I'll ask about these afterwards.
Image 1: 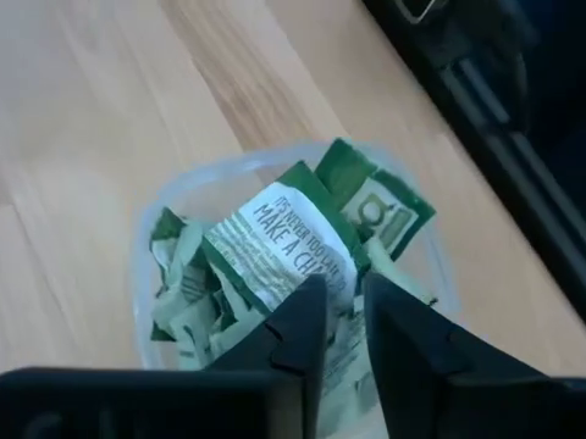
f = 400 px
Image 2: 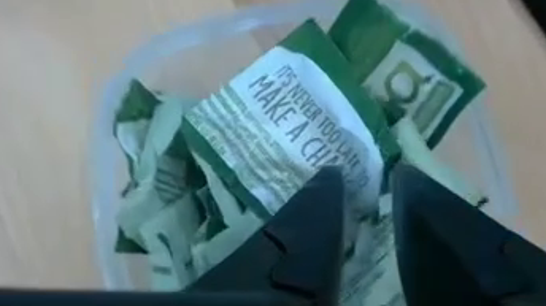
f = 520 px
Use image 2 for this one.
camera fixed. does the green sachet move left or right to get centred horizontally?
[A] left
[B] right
[A]
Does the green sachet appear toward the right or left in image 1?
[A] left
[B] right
[B]
